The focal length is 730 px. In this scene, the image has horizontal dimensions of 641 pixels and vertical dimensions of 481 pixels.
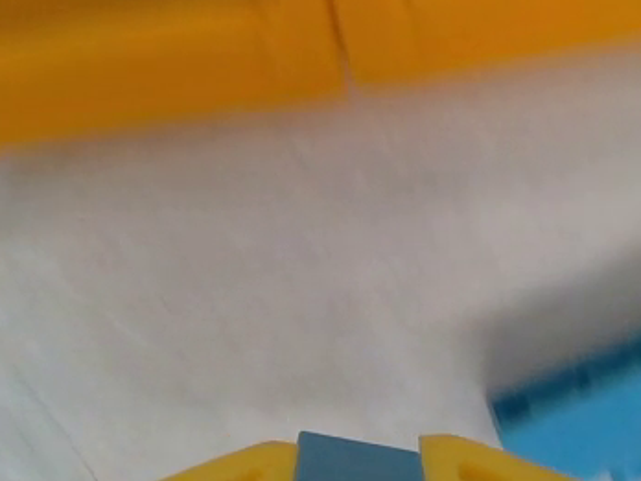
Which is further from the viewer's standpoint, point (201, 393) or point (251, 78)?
point (201, 393)

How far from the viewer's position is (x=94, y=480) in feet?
0.68

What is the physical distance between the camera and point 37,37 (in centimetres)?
15.9

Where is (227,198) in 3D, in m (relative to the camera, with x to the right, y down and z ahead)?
(-0.026, -0.012, 0.201)

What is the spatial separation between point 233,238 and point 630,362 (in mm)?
107

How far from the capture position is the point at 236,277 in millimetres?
201

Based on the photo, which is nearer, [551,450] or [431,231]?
[551,450]

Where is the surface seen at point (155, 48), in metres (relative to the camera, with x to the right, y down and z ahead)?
(-0.036, -0.042, 0.159)

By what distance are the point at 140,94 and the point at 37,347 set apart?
8.5cm

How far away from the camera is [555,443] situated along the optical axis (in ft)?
0.53

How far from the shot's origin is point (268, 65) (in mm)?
162

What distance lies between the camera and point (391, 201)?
0.20m

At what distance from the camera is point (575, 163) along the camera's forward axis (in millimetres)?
188

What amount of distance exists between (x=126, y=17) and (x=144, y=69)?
1.2cm

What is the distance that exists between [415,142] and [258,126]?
0.142ft

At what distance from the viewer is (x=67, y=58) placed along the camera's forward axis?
0.16 metres

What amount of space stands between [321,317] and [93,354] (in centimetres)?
6.6

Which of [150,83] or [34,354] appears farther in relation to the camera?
[34,354]

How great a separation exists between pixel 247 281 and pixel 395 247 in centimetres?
4.1

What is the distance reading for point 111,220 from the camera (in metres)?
0.21

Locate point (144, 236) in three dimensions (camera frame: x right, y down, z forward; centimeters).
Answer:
(-4.9, -0.1, 20.5)
